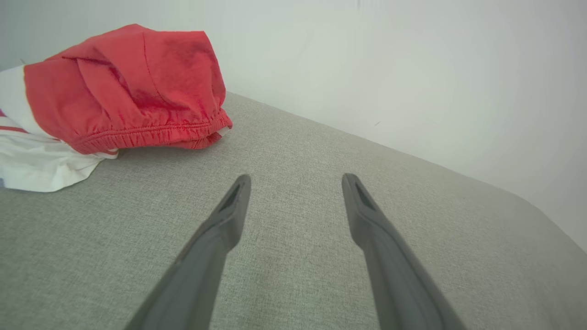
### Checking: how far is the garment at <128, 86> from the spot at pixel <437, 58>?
66.0 cm

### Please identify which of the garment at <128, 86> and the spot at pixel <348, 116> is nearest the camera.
the garment at <128, 86>

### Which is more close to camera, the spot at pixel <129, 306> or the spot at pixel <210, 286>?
the spot at pixel <210, 286>

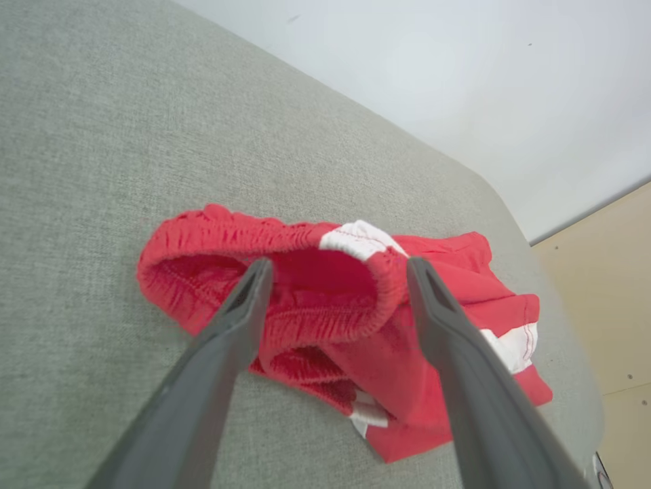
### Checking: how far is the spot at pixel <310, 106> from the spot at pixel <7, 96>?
25.1 cm

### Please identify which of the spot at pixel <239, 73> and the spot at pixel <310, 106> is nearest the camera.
the spot at pixel <239, 73>

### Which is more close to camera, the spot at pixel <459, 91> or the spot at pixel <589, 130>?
the spot at pixel <459, 91>

